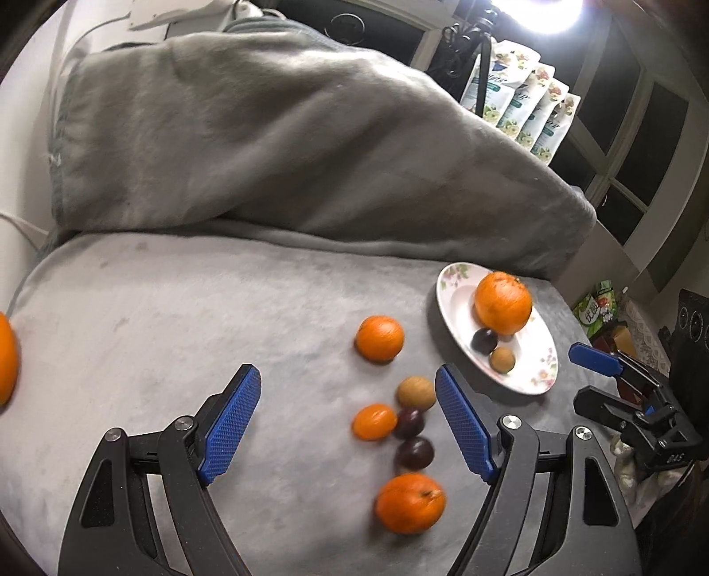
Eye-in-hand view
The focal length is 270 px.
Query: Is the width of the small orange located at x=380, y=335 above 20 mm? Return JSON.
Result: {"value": true}
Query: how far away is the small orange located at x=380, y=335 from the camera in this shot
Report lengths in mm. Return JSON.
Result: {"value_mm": 199}
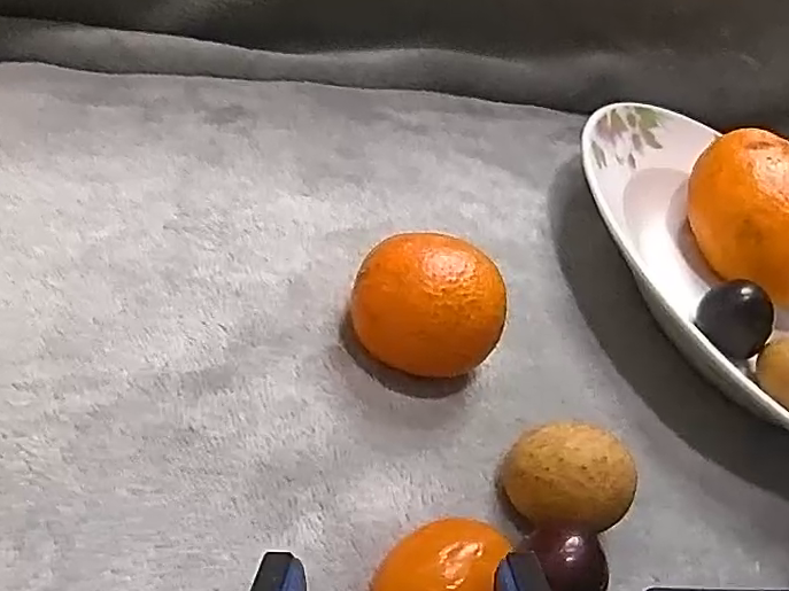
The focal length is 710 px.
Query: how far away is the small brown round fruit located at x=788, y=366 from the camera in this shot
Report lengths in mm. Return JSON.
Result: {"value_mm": 210}
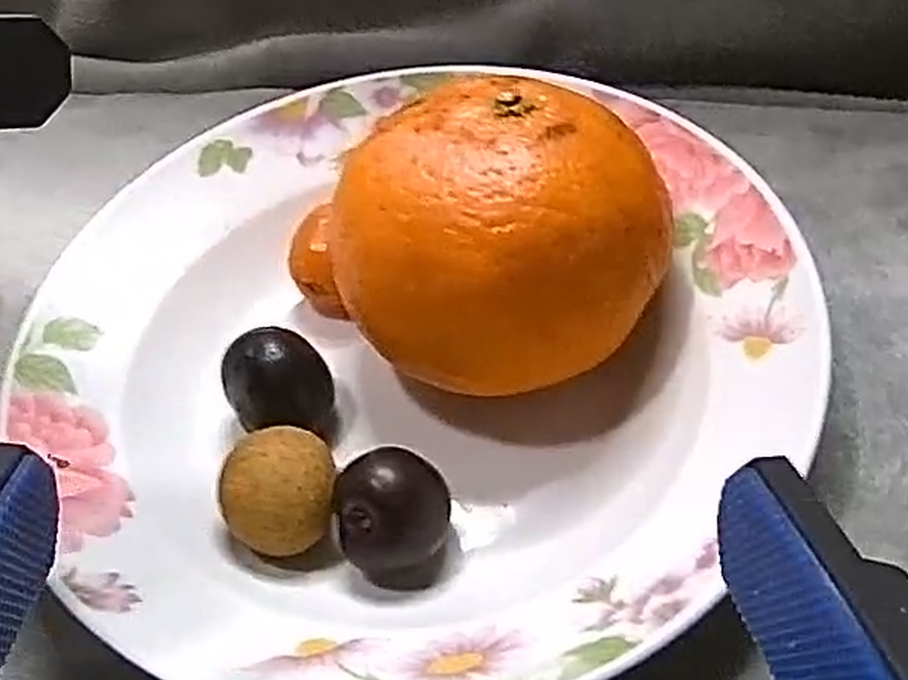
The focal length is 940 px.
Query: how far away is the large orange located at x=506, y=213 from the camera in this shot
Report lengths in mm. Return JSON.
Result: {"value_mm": 175}
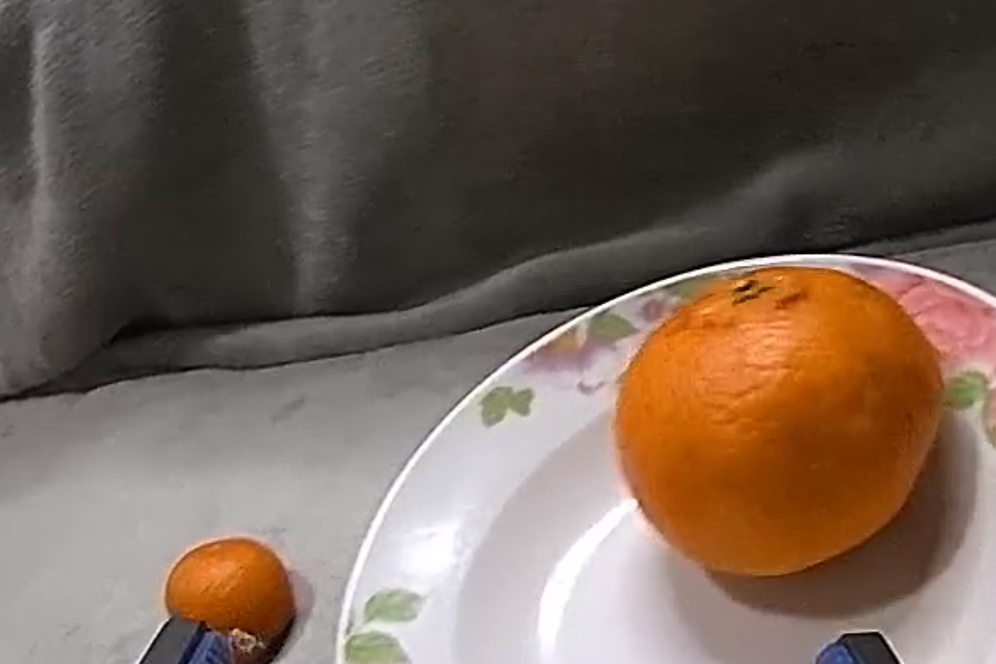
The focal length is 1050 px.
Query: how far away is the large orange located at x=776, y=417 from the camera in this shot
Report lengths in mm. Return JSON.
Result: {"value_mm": 199}
